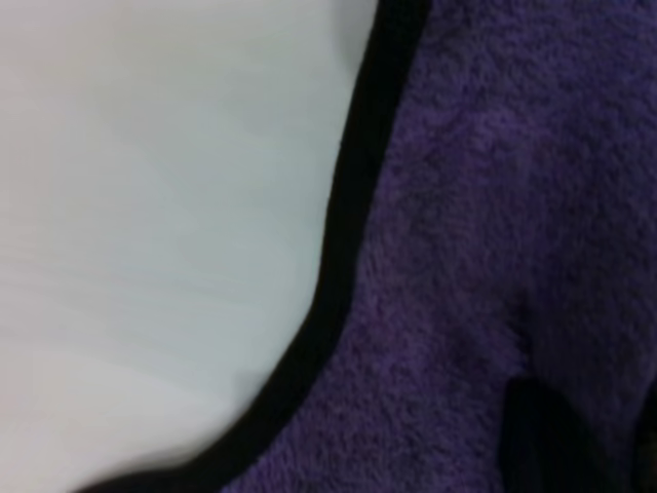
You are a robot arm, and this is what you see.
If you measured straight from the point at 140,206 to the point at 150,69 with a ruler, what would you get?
0.028 meters
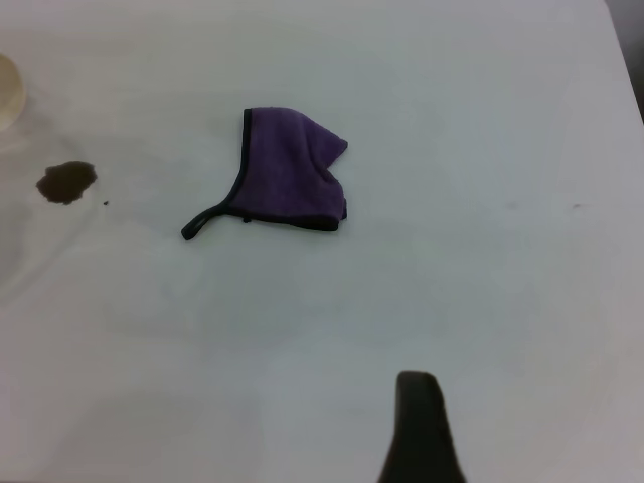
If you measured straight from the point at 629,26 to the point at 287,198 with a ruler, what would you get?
0.586 meters
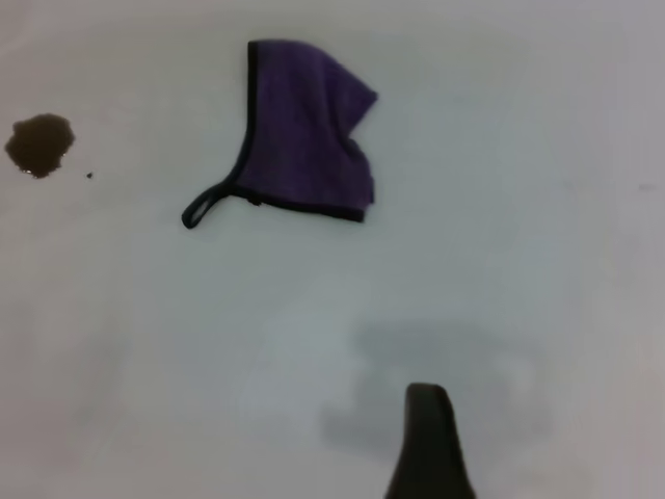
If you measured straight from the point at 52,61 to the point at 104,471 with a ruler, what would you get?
0.325 meters
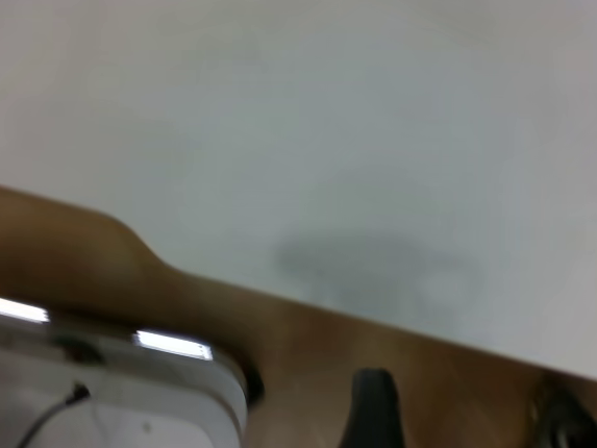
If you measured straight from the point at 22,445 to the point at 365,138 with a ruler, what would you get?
0.320 meters
